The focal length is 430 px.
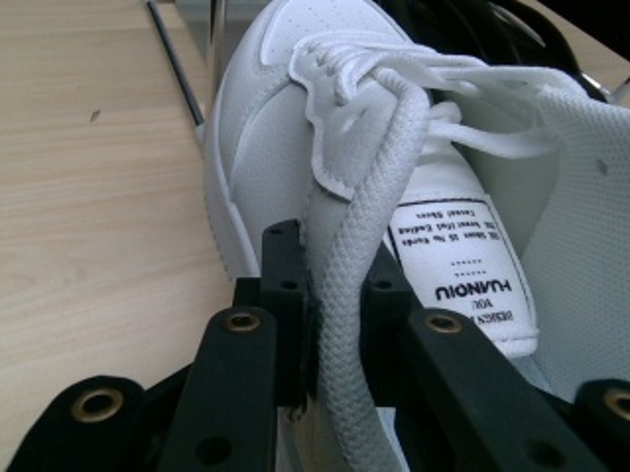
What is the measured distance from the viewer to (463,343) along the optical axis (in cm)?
7.0

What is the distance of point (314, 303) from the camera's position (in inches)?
3.40

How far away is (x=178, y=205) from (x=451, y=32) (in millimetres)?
339

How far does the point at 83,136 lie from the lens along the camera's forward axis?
0.308 m

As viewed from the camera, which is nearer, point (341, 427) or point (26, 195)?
point (341, 427)

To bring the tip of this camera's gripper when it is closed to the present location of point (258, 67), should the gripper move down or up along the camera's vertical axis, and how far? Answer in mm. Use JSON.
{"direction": "up", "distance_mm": 73}

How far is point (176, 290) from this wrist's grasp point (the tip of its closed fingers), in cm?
16.1

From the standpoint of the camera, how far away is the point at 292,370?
0.273ft

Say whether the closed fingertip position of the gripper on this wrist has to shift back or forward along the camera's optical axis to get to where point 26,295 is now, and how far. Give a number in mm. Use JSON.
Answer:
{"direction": "forward", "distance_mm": 111}

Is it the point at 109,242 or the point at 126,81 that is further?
the point at 126,81

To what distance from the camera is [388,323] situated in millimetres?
81

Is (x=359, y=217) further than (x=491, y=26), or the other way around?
(x=491, y=26)

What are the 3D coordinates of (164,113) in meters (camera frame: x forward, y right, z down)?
(0.345, -0.125, -0.102)

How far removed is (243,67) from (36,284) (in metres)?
0.173

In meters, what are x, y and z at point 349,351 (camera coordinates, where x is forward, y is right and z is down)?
(0.082, 0.006, 0.022)

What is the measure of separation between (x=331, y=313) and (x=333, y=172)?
0.106ft

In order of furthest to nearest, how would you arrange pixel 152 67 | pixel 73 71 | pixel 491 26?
pixel 491 26, pixel 152 67, pixel 73 71

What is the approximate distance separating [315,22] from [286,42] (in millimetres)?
23

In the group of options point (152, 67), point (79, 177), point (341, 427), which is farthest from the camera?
point (152, 67)

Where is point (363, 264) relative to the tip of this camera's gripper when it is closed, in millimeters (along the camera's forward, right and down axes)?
(-29, 9, -2)

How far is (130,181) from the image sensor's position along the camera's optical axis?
292 millimetres

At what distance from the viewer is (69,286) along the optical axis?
0.235 meters

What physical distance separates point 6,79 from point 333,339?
15.17 inches

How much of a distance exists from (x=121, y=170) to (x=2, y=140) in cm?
8.9

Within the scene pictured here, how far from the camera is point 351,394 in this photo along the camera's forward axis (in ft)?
0.267

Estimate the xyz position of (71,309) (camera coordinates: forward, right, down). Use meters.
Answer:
(0.227, -0.135, 0.041)

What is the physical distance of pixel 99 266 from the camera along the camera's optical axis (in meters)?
0.246
